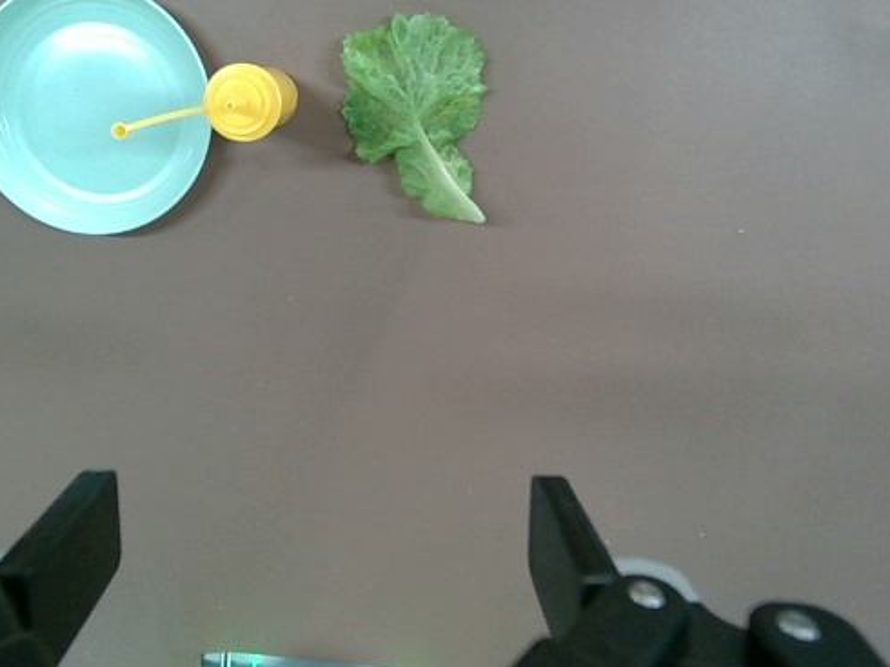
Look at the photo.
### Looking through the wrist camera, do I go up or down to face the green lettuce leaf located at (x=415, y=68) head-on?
up

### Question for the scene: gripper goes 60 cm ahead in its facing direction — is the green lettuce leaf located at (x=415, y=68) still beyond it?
no

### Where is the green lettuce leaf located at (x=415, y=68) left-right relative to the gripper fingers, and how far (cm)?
right by 4.4 cm

